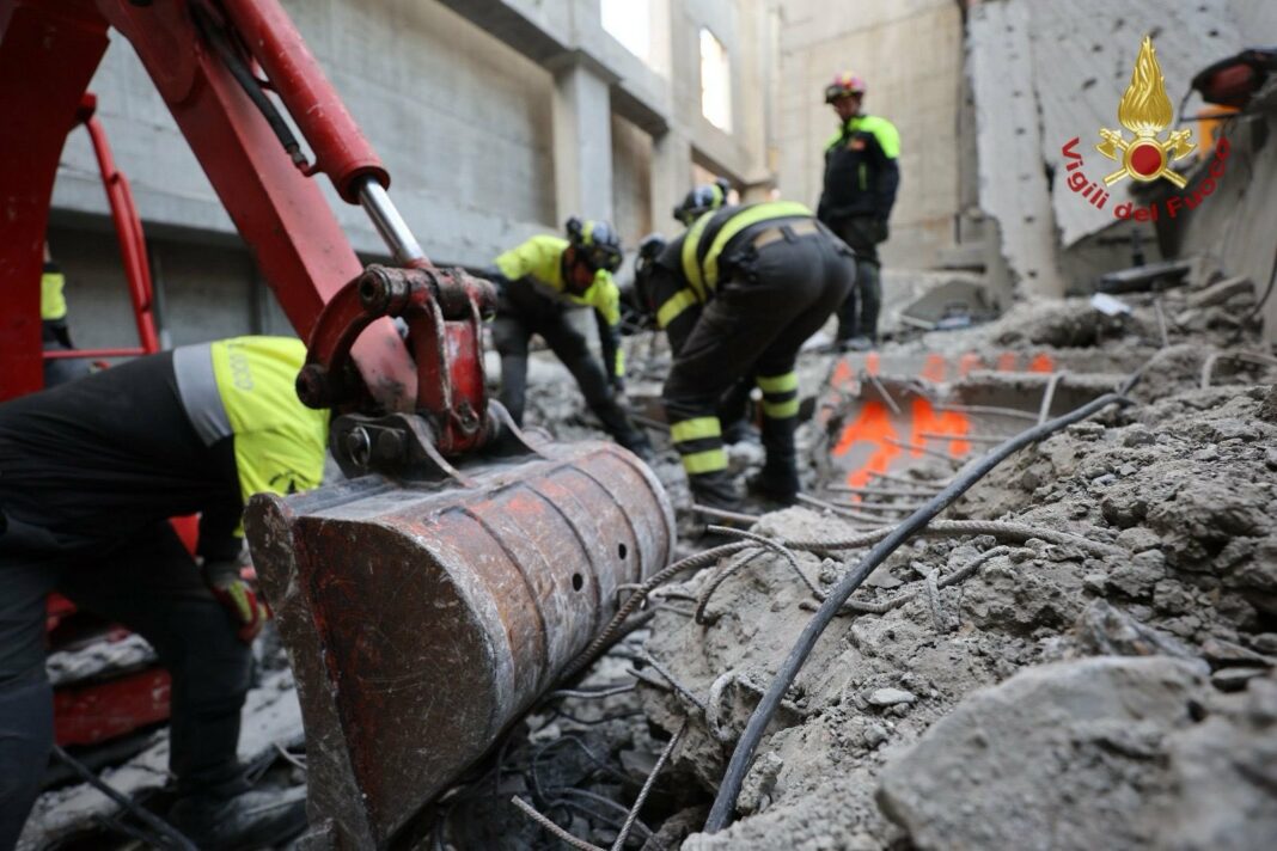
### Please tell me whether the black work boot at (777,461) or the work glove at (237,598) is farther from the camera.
the black work boot

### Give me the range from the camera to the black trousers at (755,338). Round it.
2.3 m

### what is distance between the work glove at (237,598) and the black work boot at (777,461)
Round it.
1.7 m

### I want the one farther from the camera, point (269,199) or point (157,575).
point (157,575)

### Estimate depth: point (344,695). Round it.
1.2 m

